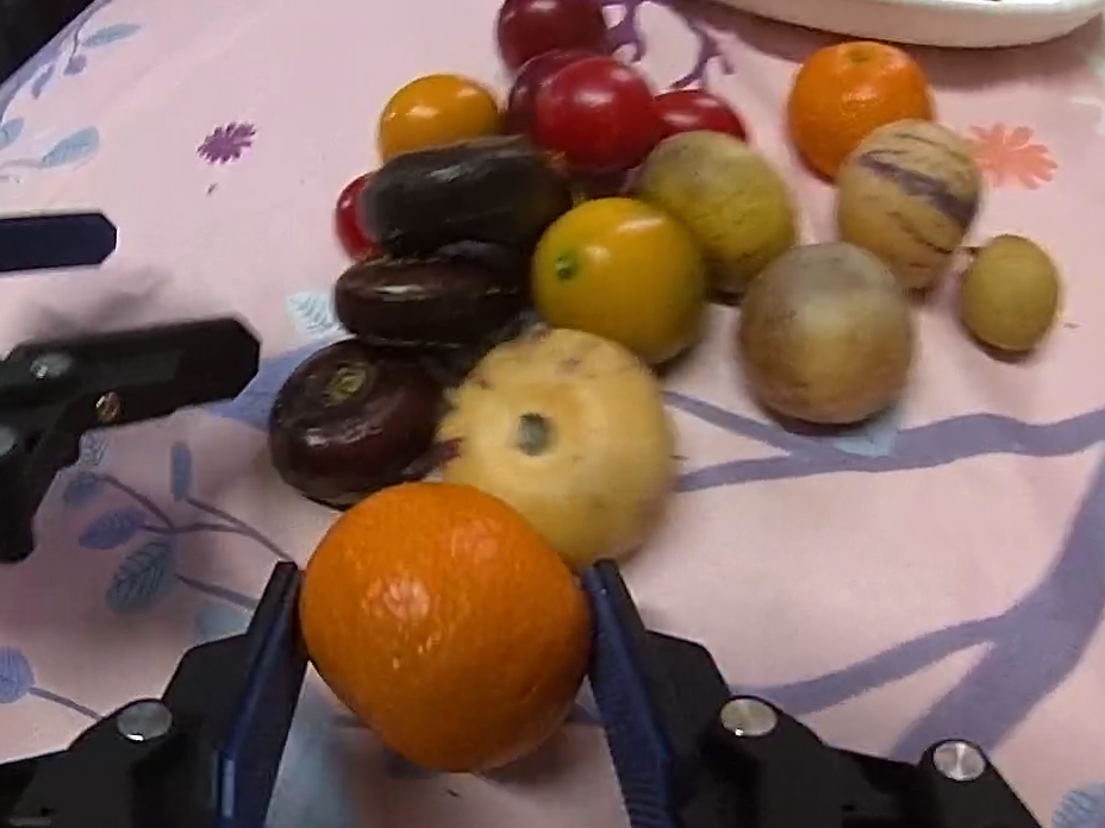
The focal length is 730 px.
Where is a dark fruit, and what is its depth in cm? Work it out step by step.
Pixel: (356, 415)
Edge pixels: (332, 506), (376, 350)
Size in the image = √((376 − 332)² + (506 − 350)²) = 162 px
Physical size ≈ 3.6 cm
Depth = focal length × physical size ÷ size in the image = 730 × 3.6 ÷ 162 = 16.2 cm
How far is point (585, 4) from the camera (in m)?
0.215
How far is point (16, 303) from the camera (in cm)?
25.6
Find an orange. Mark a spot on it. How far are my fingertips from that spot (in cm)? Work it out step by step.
Where the fingertips would meet: at (456, 597), depth ≈ 12.9 cm
Orange: at (443, 619), depth ≈ 9.2 cm
Ahead = object depth − fingertip depth = 9.2 − 12.9 = -3.7 cm
Right of the fingertips ≈ -0.2 cm
Down from the fingertips ≈ -0.7 cm
Total distance = √(ahead² + right² + down²) = √((-3.7)² + (-0.2)² + (-0.7)²) = 3.8 cm
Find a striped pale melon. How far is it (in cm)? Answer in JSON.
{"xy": [906, 184], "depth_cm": 13.2}
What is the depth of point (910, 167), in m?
0.132
